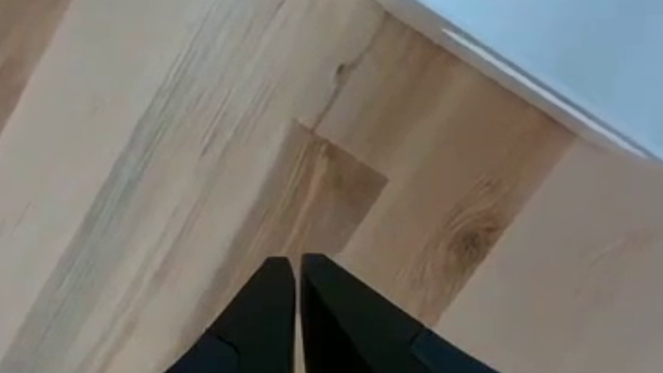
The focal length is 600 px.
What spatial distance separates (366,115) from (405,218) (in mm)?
39

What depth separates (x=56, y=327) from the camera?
21.8 centimetres

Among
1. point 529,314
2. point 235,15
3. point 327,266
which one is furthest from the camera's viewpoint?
point 529,314

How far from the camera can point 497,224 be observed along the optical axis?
0.728 ft

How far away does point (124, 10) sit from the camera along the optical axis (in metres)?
0.202

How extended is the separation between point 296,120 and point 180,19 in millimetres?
54

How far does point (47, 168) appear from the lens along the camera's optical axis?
209mm

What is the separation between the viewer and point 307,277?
0.095 meters

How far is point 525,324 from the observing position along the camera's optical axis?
22.8 centimetres

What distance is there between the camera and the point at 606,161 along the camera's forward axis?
0.725ft

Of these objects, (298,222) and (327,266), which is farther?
(298,222)

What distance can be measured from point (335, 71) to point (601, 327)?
132 millimetres

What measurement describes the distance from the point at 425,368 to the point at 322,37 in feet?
0.520

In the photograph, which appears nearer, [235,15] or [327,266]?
[327,266]

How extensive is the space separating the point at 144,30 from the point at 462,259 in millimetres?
139

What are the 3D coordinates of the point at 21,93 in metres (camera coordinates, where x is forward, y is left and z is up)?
(0.204, 0.114, 0.034)

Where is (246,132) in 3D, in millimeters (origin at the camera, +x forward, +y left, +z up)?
(212, 31, 19)

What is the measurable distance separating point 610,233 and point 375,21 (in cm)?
11.0

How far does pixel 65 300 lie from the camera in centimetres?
21.7

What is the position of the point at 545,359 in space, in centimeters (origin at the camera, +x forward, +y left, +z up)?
(23.0, -7.6, -6.2)

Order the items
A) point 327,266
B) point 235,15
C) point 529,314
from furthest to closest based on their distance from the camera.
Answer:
point 529,314
point 235,15
point 327,266

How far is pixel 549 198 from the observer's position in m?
0.222
